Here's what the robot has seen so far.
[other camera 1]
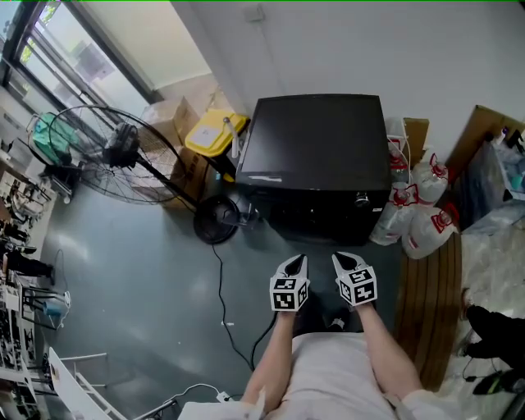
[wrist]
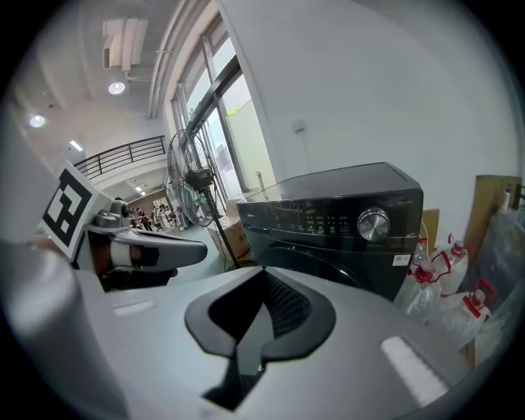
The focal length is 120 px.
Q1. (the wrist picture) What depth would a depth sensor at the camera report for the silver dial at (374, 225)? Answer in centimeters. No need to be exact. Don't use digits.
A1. Eighteen centimetres.

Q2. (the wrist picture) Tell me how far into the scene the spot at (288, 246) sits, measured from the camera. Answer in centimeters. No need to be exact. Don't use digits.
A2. Thirty-eight centimetres.

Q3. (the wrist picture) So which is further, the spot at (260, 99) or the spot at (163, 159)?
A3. The spot at (163, 159).

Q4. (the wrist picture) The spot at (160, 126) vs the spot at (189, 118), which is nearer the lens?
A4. The spot at (189, 118).

